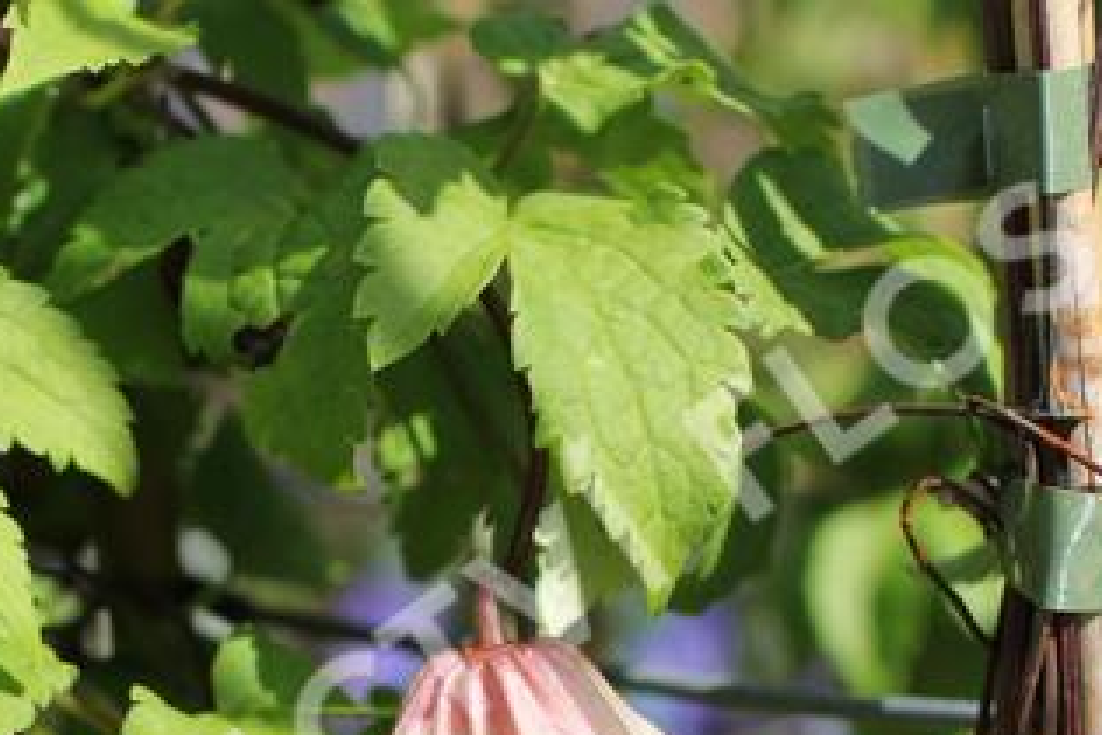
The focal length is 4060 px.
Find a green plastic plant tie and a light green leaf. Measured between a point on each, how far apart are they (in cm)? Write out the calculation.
Green plastic plant tie: at (974, 138), depth ≈ 35.0 cm
Light green leaf: at (631, 369), depth ≈ 33.5 cm
Offset across the image ≈ 3.8 cm
Depth offset = 35.0 − 33.5 = 1.5 cm
Straight-line distance = √(offset across the image² + depth offset²) = √(3.8² + 1.5²) = 4.1 cm
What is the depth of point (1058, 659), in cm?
34.9
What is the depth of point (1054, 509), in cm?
34.1
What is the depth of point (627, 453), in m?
0.33
